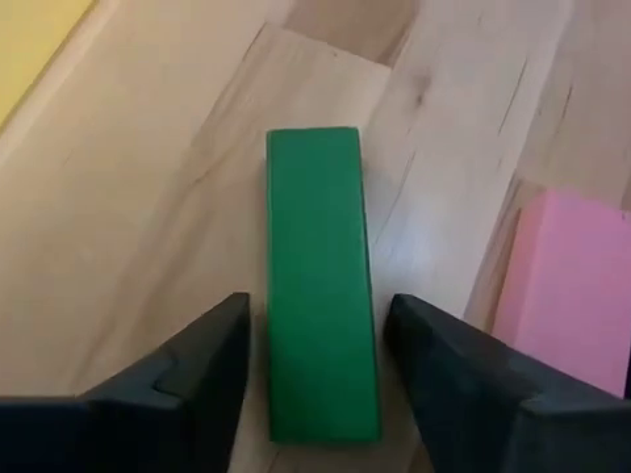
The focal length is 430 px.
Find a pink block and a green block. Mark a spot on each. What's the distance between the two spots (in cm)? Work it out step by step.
Pink block: at (572, 281), depth ~ 8.5 cm
Green block: at (325, 389), depth ~ 7.9 cm
Difference in the image plane ~ 5.4 cm
Depth difference = 8.5 - 7.9 = 0.6 cm
Distance = sqrt(difference in the image plane**2 + depth difference**2) = sqrt(5.4**2 + 0.6**2) = 5.4 cm
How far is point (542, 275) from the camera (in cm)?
8.6
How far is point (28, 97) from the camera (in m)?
0.111
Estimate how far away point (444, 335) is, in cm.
7.6
